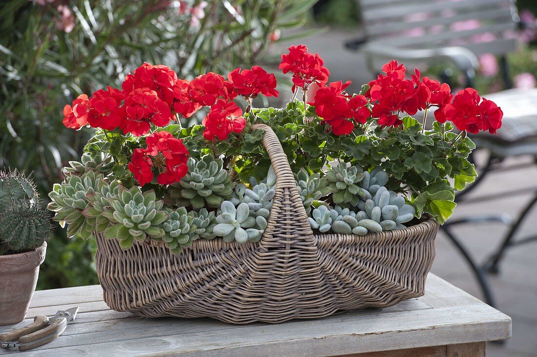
I'd like the distance from the camera to the wicker basket at column 270, row 267. 1.35 m
I'd like the distance from the camera to the basket handle at column 284, row 198. 1.35 m
I'd like the distance from the camera to point column 357, row 253. 1.39 m
I'd like the distance from the camera to point column 240, row 128. 1.39 m
I'd like the distance from the camera to point column 125, row 144. 1.43 m
I'd like the distance from the camera to point column 462, row 160. 1.46 m
